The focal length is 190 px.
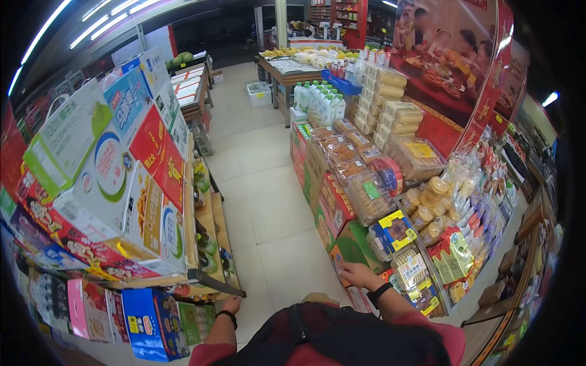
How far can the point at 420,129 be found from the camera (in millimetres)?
901

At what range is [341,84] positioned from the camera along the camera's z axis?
120.9 cm

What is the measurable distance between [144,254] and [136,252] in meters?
0.03

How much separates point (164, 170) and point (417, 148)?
3.878ft

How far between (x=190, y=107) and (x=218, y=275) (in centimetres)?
148.9

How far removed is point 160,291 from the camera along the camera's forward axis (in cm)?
61.3

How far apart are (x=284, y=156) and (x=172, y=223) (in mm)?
1431

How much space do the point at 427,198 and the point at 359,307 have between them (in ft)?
2.91

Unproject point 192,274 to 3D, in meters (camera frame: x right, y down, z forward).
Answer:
(-0.339, 0.354, 0.582)

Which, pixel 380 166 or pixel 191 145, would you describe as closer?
pixel 380 166

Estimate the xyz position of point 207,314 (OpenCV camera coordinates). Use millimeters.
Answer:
(-499, 898, 937)

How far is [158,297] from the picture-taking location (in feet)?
1.88

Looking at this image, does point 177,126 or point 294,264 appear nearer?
point 177,126

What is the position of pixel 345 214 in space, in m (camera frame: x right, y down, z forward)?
(0.336, 0.184, 0.951)

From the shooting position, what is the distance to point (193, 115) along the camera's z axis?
62.07 inches

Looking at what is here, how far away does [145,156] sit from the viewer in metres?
0.53

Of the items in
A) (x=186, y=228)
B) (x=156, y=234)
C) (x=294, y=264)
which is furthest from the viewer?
(x=294, y=264)

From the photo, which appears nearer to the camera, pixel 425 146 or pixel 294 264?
pixel 425 146

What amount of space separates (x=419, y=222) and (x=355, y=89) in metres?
0.96

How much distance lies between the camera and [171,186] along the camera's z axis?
697 millimetres

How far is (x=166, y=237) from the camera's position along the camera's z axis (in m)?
0.53

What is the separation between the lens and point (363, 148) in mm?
1042

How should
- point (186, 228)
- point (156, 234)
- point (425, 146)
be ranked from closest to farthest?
point (156, 234) → point (186, 228) → point (425, 146)
